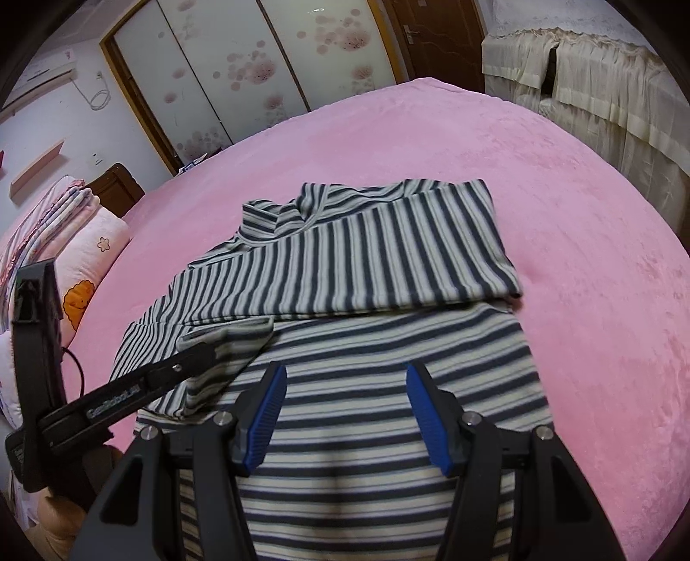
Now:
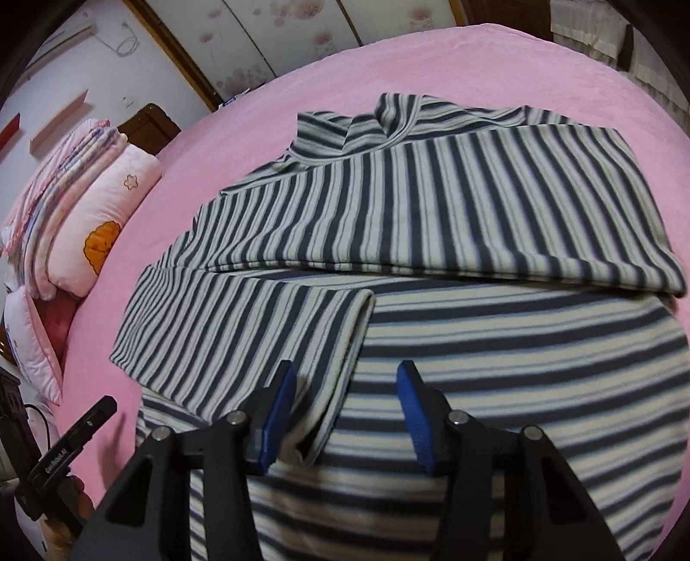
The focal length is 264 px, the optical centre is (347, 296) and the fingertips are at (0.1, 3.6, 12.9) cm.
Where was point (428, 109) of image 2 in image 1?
[332, 197]
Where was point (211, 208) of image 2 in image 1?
[183, 278]
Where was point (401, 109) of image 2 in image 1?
[315, 197]
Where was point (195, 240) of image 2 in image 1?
[172, 303]
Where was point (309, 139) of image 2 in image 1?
[251, 225]
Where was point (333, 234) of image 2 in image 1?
[264, 298]
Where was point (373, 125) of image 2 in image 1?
[294, 213]
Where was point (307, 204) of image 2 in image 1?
[250, 277]
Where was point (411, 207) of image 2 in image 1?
[313, 275]
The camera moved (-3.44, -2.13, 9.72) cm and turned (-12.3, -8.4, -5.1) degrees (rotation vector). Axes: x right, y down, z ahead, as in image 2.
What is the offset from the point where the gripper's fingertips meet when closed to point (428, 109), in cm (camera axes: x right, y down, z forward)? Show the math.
In image 1: (332, 197)
Lens distortion: too large to triangulate
Depth by eye ≈ 19.7 cm
Right of the camera ≈ 7.7 cm
Down from the camera ≈ -17.9 cm
Offset = (right, down, depth) − fingertips = (7.7, -17.9, 19.7) − (0.1, 3.6, 12.9) = (7.6, -21.5, 6.8) cm
Would closing now pinch that exact spot? no
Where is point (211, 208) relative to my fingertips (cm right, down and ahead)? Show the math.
In image 1: (183, 278)
Lens distortion: too large to triangulate
Depth by eye ≈ 26.7 cm
Right of the camera ≈ -15.9 cm
Down from the camera ≈ -10.3 cm
Offset = (right, down, depth) − fingertips = (-15.9, -10.3, 26.7) − (0.1, 3.6, 12.9) = (-16.0, -13.9, 13.8) cm
Would closing now pinch that exact spot? no
